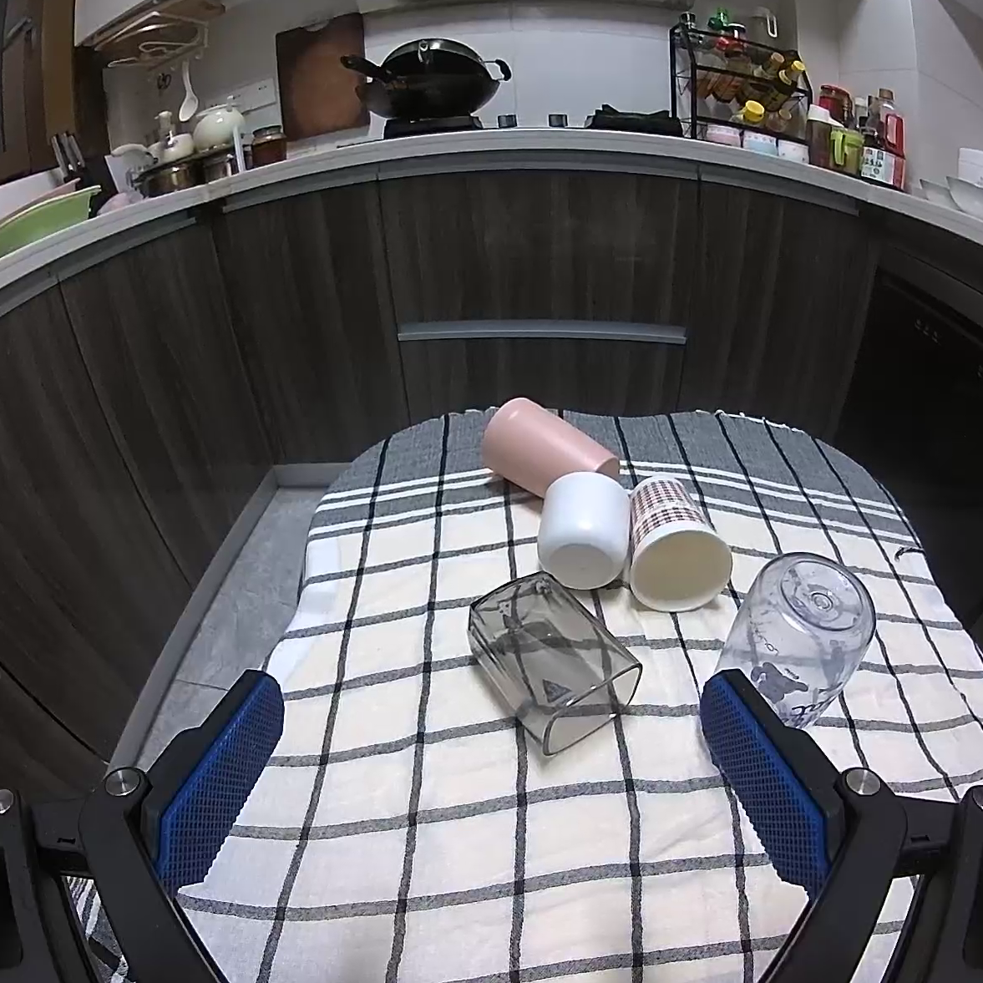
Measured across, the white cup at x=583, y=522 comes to 6.2 cm.
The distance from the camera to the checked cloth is 22.0 cm.
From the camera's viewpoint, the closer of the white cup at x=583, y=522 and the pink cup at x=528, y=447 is the white cup.
